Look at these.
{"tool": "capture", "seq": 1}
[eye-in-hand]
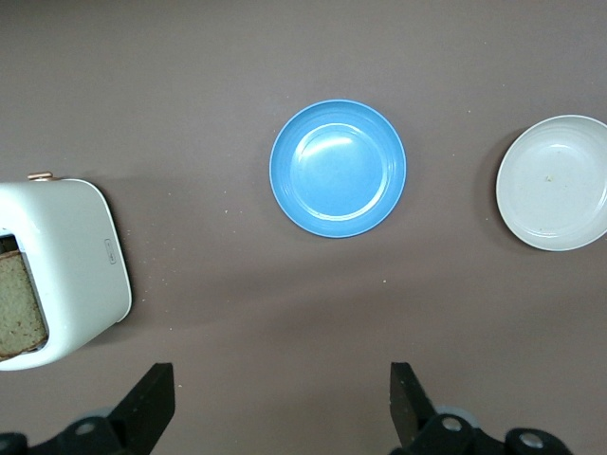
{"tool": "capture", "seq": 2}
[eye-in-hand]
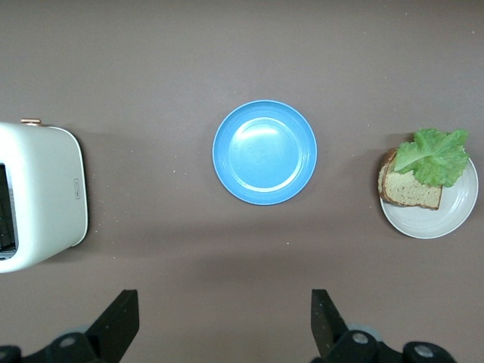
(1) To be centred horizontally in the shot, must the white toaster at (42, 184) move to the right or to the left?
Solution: right
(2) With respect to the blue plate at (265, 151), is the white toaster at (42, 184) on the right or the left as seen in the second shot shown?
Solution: left
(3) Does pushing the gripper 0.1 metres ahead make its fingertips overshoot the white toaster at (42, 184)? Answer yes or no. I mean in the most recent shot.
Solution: no
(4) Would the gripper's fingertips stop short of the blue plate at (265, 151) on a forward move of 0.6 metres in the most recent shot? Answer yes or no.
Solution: no
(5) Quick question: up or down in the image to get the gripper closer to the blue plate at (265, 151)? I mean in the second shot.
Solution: up
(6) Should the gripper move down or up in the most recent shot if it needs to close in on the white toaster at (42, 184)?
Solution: up
